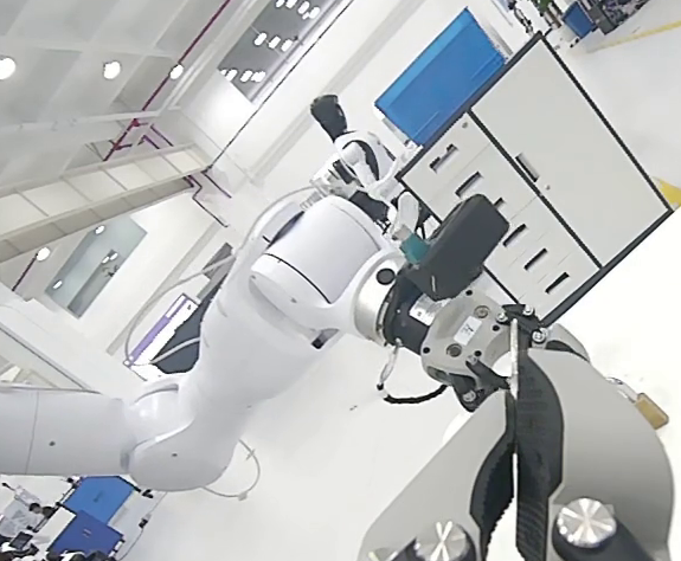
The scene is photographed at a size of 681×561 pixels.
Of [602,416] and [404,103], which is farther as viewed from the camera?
[404,103]

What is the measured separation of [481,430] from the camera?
0.352ft

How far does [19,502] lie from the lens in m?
4.859

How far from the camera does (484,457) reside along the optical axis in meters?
0.100

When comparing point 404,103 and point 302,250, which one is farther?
point 404,103

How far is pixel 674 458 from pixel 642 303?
223 millimetres

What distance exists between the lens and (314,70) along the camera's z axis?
6590mm

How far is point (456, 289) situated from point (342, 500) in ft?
8.877

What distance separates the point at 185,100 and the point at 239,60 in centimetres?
70.6

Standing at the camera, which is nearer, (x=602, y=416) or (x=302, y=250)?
(x=602, y=416)

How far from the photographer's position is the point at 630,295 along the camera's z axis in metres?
0.552

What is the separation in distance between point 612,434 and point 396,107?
2.201m

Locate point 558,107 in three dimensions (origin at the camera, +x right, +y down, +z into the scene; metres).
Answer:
(0.761, -0.615, 1.954)

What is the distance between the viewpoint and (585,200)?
6.581 ft

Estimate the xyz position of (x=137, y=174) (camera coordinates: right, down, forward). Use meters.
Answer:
(-1.974, -1.066, 6.646)

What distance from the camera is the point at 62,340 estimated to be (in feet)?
16.605

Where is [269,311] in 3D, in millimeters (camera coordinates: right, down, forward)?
(-54, 25, 503)

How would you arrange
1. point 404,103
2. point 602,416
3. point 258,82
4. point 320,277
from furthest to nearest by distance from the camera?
point 258,82 → point 404,103 → point 320,277 → point 602,416

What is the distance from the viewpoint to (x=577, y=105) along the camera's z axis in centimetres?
195.1

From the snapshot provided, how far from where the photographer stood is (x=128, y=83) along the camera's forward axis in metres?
6.523

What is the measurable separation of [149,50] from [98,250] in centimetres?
199.3

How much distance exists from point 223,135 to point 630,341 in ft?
21.808

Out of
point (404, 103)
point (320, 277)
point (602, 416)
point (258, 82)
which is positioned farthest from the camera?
point (258, 82)
